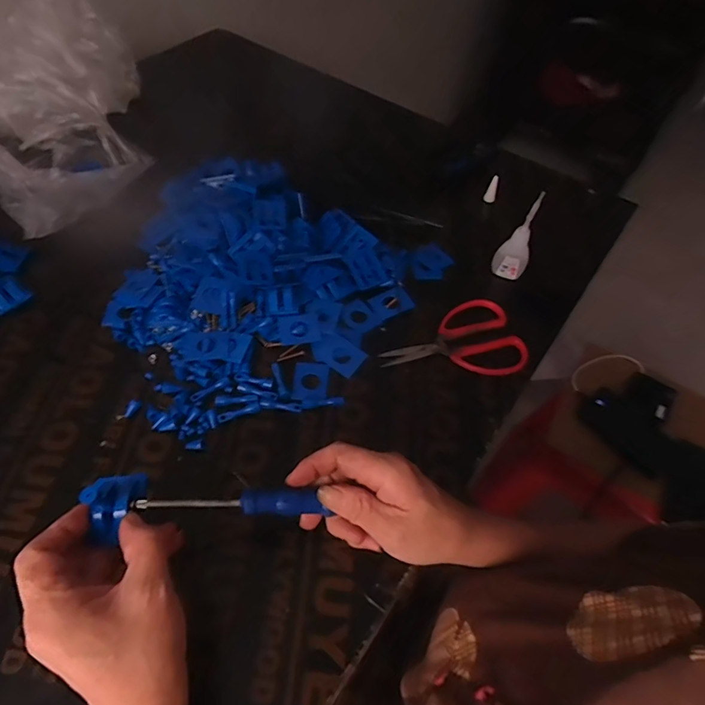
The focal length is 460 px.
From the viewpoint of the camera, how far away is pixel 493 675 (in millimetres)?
242

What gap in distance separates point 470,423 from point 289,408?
165 millimetres

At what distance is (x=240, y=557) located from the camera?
1.133 ft

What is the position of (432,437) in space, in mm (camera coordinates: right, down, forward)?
(72, 76, 417)

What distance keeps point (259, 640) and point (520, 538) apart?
197 mm

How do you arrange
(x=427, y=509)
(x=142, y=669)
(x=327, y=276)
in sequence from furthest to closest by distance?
1. (x=327, y=276)
2. (x=427, y=509)
3. (x=142, y=669)

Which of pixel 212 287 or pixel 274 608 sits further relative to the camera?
pixel 212 287

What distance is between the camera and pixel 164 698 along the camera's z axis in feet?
0.81

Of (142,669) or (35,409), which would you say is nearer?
(142,669)

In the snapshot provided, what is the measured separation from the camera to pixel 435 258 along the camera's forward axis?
20.90 inches

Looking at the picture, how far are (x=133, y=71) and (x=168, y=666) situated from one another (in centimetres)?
75.8

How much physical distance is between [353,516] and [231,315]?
24.2cm

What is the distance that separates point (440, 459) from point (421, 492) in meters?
0.10

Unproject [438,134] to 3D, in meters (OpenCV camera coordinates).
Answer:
(0.124, -0.313, 0.668)

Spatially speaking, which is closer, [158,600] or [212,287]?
[158,600]

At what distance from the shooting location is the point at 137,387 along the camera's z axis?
426 millimetres

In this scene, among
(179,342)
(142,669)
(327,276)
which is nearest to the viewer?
(142,669)

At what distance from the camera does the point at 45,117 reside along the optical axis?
520 mm

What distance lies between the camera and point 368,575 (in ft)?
1.14

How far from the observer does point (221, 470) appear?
0.39 meters

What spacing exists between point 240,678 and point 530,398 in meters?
1.17

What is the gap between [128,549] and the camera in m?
0.27

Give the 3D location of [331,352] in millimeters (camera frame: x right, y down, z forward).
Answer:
(-21, 0, 454)
